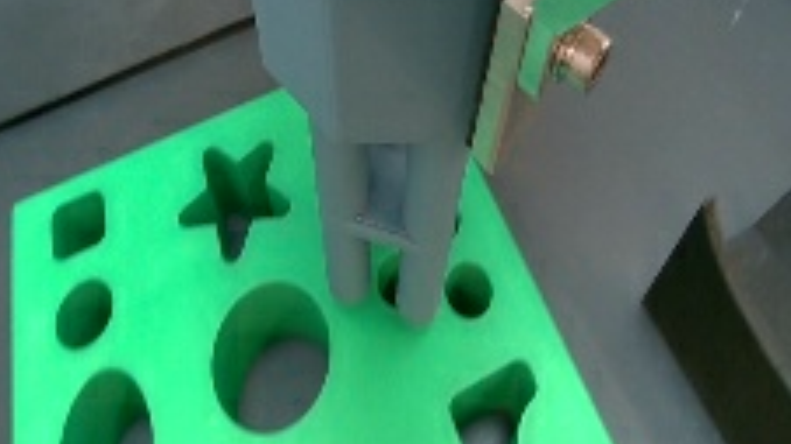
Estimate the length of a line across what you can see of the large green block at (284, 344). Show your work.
Physical size ≈ 24.1 cm
Endpoints: (15, 344), (561, 344)
Size in pixels = 561 - 15 = 546 px
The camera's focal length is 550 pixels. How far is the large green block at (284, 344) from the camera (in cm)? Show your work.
Distance = focal length × physical size / size in pixels = 550 × 24.1 / 546 = 24.3 cm
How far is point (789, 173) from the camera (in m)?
0.33
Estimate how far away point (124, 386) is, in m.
0.25
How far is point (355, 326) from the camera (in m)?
0.24
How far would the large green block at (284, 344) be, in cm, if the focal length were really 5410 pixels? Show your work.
Distance = focal length × physical size / size in pixels = 5410 × 24.1 / 546 = 238.8 cm
